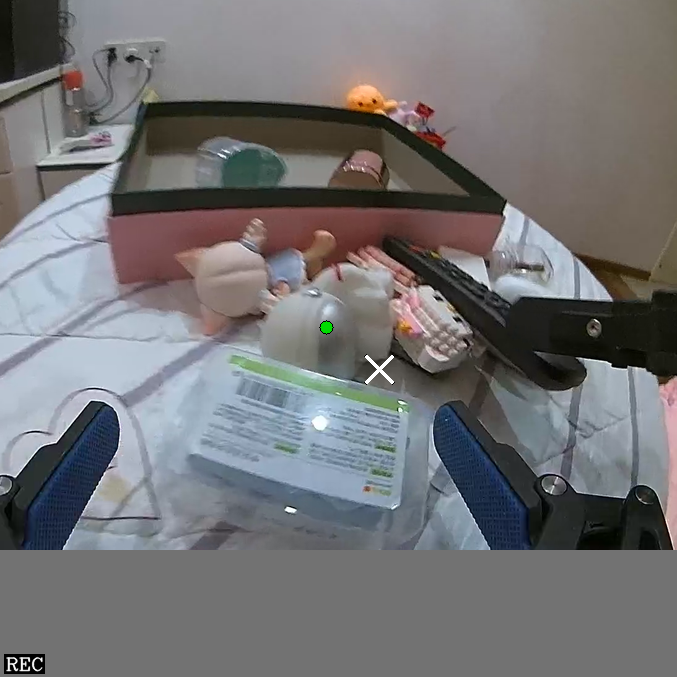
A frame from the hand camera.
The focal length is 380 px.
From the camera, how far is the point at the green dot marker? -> The point at the green dot marker has a depth from the camera of 15.2 cm.
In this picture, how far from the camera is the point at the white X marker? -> Relative to the camera, the point at the white X marker sits at a depth of 19.0 cm.
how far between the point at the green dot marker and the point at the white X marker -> The point at the green dot marker and the point at the white X marker sit about 5.3 cm from each other.
